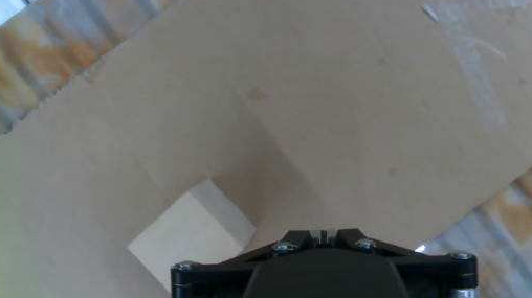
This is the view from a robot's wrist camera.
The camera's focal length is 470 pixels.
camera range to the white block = 34.3 centimeters
